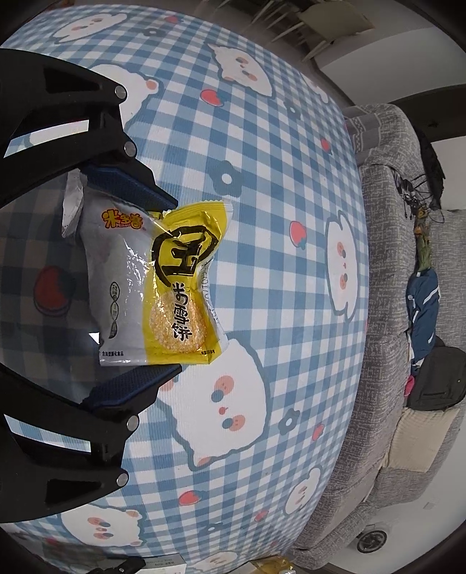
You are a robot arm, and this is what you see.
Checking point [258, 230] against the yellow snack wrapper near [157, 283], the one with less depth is the yellow snack wrapper near [157, 283].
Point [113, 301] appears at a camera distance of 9.1cm.
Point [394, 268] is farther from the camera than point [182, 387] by 42.8cm.
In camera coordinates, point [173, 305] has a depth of 10.6cm.
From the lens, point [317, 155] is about 21.4cm away.
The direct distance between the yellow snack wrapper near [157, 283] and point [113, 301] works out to 2.3cm.
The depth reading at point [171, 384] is 12.1cm.
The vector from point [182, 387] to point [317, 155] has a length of 27.0cm.
